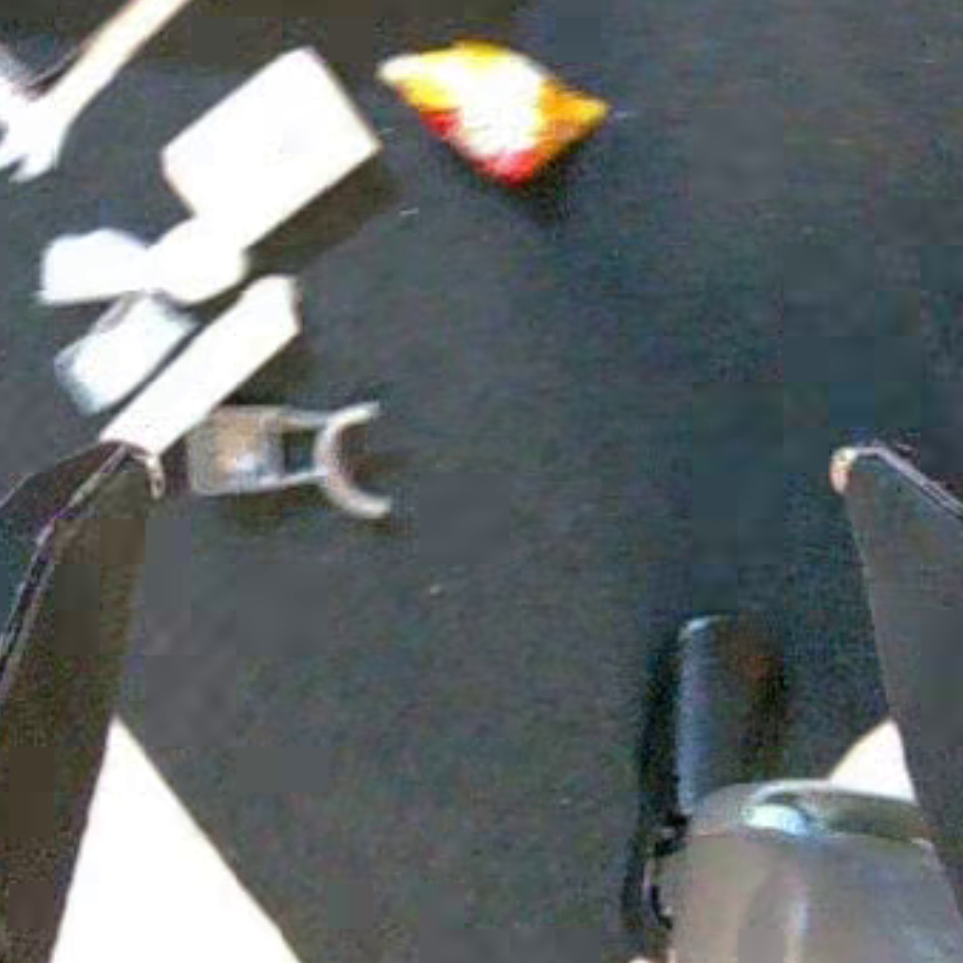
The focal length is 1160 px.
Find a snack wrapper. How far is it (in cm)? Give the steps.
Location: (488, 109)
Edge pixels: (403, 54), (569, 153)
Span in the image = sqrt((569 - 403)^2 + (153 - 54)^2) = 193 px
Real span ≈ 12.0 cm
Distance = focal length * real span / span in the image = 1160 * 12.0 / 193 = 72.1 cm
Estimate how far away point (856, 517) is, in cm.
11.2
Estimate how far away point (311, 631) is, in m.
0.70
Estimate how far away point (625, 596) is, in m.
0.67
